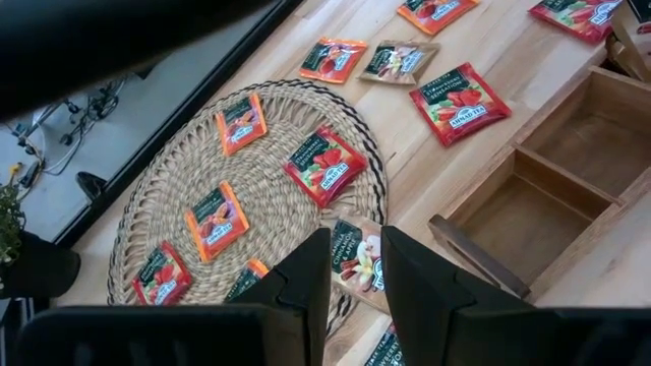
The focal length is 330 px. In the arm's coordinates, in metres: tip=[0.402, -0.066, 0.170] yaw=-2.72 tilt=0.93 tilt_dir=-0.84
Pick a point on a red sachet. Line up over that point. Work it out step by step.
Red sachet: pixel (460, 106)
Spot straight below the gripper: (429, 315)
Error right in the picture ≈ 0.057 m
Error up in the picture ≈ 0.178 m
Picture right, in the arm's axes = (cos(yaw), sin(yaw)) = (cos(-2.72), sin(-2.72)) = (-0.912, -0.409)
Picture up, in the arm's axes = (-sin(yaw), cos(yaw)) = (0.409, -0.912)
Move = error right * picture right + error up * picture up = 0.057 * (-0.912, -0.409) + 0.178 * (0.409, -0.912) = (0.021, -0.186) m
New position = tip + move = (0.402, -0.066) + (0.021, -0.186) = (0.423, -0.252) m
Length of the move = sqrt(0.021^2 + (-0.186)^2) = 0.187 m
Lined up already (within 0.02 m)? 0.187 >= 0.02, so no
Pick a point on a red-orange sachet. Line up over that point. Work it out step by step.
Red-orange sachet: pixel (331, 61)
Spot straight below the gripper: (429, 315)
Error right in the picture ≈ -0.072 m
Error up in the picture ≈ 0.299 m
Picture right, in the arm's axes = (cos(yaw), sin(yaw)) = (cos(-2.72), sin(-2.72)) = (-0.912, -0.409)
Picture up, in the arm's axes = (-sin(yaw), cos(yaw)) = (0.409, -0.912)
Move = error right * picture right + error up * picture up = -0.072 * (-0.912, -0.409) + 0.299 * (0.409, -0.912) = (0.188, -0.243) m
New position = tip + move = (0.402, -0.066) + (0.188, -0.243) = (0.590, -0.309) m
Length of the move = sqrt(0.188^2 + (-0.243)^2) = 0.307 m
Lined up already (within 0.02 m)? 0.307 >= 0.02, so no
